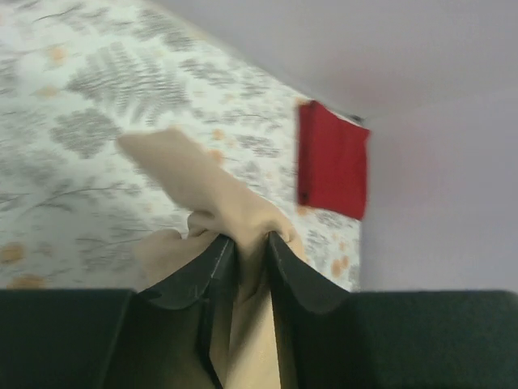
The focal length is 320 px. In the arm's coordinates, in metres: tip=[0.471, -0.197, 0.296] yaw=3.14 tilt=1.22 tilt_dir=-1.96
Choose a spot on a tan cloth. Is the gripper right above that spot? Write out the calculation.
Tan cloth: pixel (225, 207)
Spot straight below the gripper: (67, 244)
Offset right in the image ≈ -0.024 m, ignoring height (the point only appears right of the landing spot because of the viewpoint)
Offset up in the image ≈ 0.011 m
Image right, in the arm's axes = (cos(yaw), sin(yaw)) = (cos(3.14), sin(3.14)) = (-1.000, 0.002)
Image up, in the arm's axes = (-sin(yaw), cos(yaw)) = (-0.002, -1.000)
Move = offset right × image right + offset up × image up = -0.024 × (-1.000, 0.002) + 0.011 × (-0.002, -1.000) = (0.024, -0.011) m
Goal = tip + move = (0.471, -0.197) + (0.024, -0.011) = (0.495, -0.208) m
Distance to move = √(0.024² + (-0.011)²) = 0.026 m
Lined up (within 0.02 m)? 0.026 ≥ 0.02, so no
